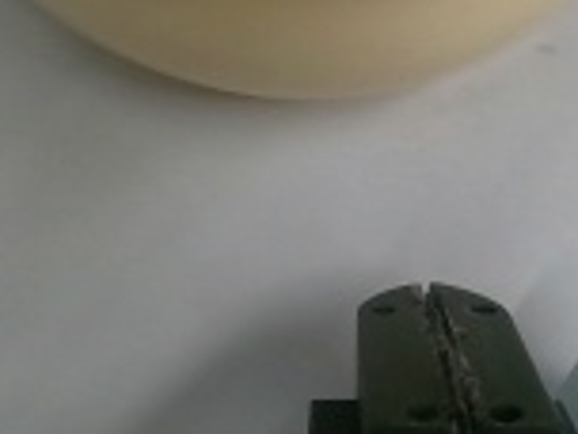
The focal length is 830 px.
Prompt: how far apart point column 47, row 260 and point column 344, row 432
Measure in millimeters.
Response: approx. 52mm

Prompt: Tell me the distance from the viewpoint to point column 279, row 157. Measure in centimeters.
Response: approx. 12.2cm

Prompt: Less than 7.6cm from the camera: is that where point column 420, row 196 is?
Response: no

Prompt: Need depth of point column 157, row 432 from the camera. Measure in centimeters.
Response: approx. 11.1cm

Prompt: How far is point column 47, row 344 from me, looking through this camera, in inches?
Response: approx. 4.4in

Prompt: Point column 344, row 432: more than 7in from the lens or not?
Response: no

